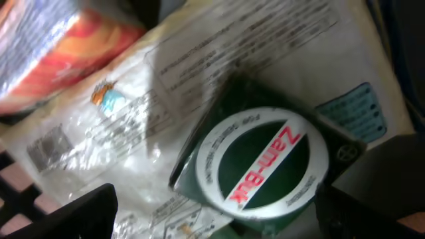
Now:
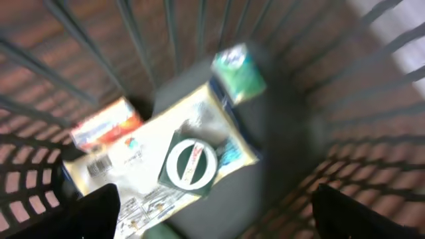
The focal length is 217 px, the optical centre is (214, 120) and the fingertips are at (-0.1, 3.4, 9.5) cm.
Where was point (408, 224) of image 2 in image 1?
out of view
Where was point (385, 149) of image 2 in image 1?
out of view
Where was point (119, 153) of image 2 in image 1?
[84, 123]
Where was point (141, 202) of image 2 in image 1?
[149, 221]
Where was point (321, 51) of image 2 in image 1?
out of view
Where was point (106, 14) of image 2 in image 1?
out of view
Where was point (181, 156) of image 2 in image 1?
[233, 148]
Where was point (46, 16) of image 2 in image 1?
out of view
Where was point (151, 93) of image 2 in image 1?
out of view
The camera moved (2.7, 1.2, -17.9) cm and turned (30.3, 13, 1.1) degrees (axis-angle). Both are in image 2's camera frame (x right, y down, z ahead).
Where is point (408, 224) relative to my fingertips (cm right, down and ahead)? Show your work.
Match in image 1: out of view, so can't triangulate
Depth ≈ 16.7 cm
Right of the camera ≈ 15.1 cm
Down from the camera ≈ 8.2 cm
Offset = (right, down, depth) − fingertips = (15.1, 8.2, 16.7) − (-0.1, 3.4, 9.5) = (15.2, 4.8, 7.2) cm
If I closed now, would that point be between the fingertips? no
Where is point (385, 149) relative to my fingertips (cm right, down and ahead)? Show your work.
Match in image 1: out of view, so can't triangulate
Depth ≈ 24.5 cm
Right of the camera ≈ 19.7 cm
Down from the camera ≈ 3.3 cm
Offset = (right, down, depth) − fingertips = (19.7, 3.3, 24.5) − (-0.1, 3.4, 9.5) = (19.8, -0.1, 15.0) cm
If I closed now, would that point be between the fingertips? no
